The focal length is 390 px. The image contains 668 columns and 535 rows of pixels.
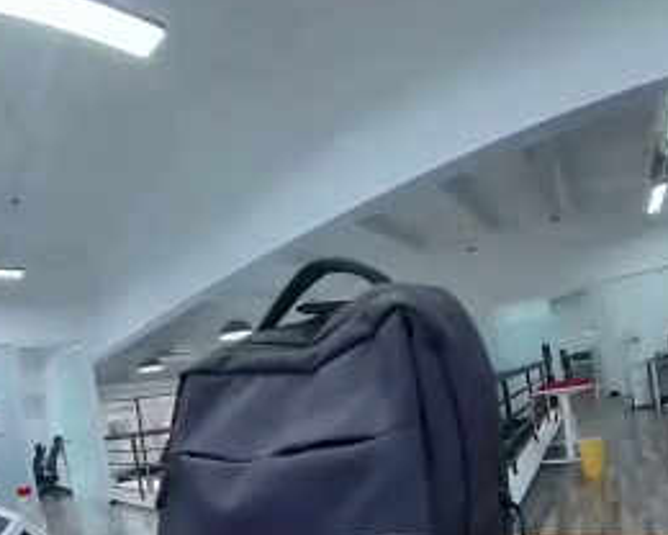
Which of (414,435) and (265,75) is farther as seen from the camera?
(265,75)

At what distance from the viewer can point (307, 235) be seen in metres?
2.791

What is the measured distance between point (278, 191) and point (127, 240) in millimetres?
2313

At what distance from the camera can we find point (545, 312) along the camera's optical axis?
577.5cm

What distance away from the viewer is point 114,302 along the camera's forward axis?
4.358 meters

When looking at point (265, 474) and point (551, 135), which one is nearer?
point (265, 474)

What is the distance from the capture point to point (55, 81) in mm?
2512

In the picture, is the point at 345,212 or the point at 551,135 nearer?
the point at 551,135

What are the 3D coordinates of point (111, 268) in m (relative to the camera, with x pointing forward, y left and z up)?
(4.395, 2.701, 0.107)

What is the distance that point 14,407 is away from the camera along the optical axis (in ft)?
11.465

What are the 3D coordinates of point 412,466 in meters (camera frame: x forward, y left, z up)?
(0.198, -0.048, -0.107)

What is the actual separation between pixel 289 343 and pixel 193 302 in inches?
136.29

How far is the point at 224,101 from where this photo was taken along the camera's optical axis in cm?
326.3

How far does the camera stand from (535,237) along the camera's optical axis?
594.8 cm

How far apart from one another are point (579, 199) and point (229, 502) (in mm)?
6644

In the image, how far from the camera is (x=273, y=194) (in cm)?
296.5

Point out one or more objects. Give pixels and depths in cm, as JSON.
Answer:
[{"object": "backpack", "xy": [327, 435], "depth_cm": 24.1}]

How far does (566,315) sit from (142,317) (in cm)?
577.5
